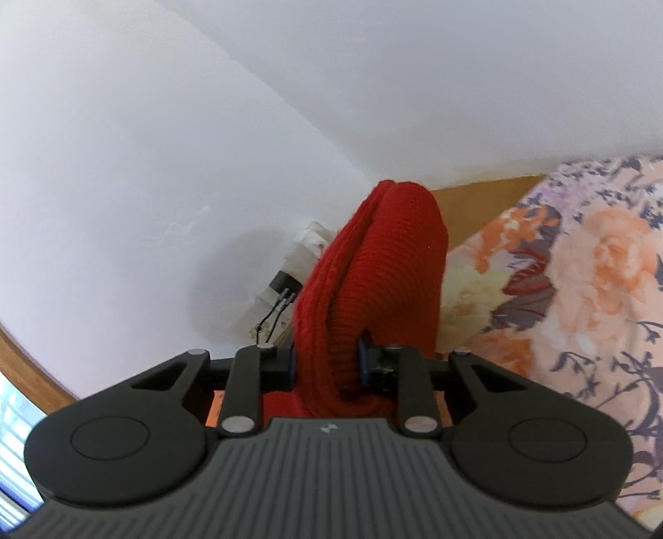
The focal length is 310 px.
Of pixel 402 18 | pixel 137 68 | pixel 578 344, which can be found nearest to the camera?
pixel 578 344

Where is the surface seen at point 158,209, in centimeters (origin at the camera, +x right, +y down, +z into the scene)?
(-32.9, -9.7, 51.3)

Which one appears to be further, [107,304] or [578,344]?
[107,304]

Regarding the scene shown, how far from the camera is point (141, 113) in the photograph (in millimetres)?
472

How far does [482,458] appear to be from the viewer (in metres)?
0.044

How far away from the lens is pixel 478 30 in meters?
0.229

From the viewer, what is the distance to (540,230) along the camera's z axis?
0.281 meters

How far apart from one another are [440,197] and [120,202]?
1.944ft

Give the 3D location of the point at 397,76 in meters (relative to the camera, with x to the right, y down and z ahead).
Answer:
(0.089, -0.255, 0.369)

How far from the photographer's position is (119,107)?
45.0 cm

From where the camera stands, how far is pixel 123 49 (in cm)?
42.7

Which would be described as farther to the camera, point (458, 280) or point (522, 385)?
point (458, 280)

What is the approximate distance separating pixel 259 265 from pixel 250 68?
1.353 feet

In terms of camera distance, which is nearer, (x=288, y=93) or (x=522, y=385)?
(x=522, y=385)

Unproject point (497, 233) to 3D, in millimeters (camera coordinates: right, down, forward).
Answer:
(197, -33, 334)

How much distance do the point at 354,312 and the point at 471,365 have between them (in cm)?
5.7

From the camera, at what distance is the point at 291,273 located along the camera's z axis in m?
0.586

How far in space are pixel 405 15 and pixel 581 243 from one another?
1.013ft

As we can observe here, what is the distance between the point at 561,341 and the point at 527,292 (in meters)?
0.069

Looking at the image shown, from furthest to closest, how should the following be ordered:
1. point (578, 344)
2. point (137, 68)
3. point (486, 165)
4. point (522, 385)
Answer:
point (137, 68), point (486, 165), point (578, 344), point (522, 385)

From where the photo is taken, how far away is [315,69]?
0.450m

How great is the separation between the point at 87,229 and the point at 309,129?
50.1 centimetres

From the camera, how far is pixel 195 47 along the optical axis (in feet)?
1.615
